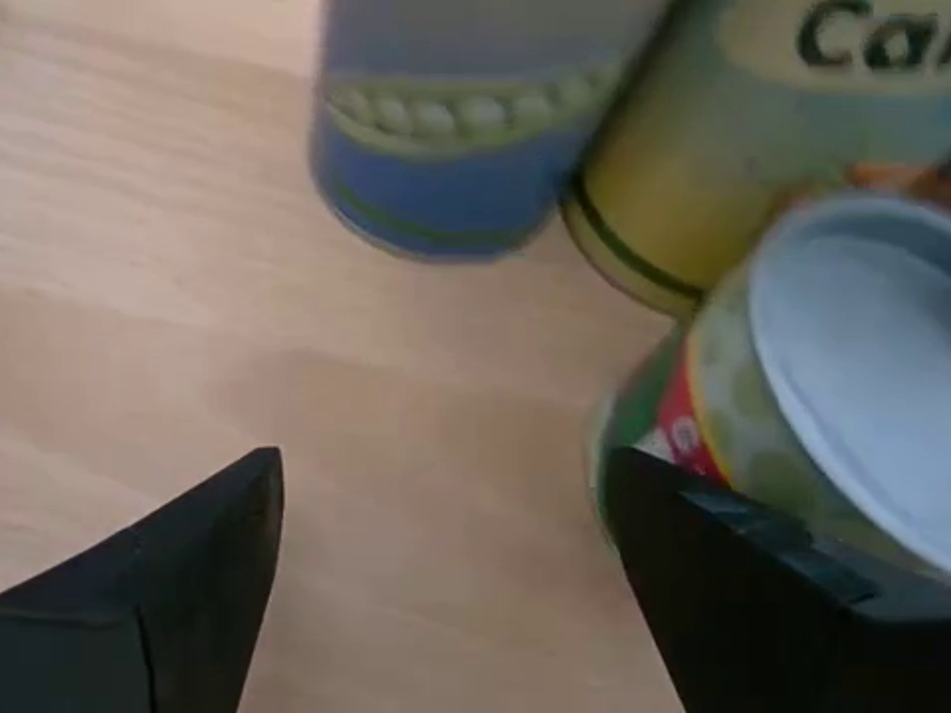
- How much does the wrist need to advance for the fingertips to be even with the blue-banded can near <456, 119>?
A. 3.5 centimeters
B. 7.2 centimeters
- A.
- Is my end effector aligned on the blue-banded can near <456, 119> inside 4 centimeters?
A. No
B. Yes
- A.
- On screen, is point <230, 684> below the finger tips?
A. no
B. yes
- B.
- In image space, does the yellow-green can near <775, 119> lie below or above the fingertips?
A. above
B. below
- A.
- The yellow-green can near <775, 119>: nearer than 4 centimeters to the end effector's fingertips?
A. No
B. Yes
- A.
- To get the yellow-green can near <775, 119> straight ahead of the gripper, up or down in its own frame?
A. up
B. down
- A.
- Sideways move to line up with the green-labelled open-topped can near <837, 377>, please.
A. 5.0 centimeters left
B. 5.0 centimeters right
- B.
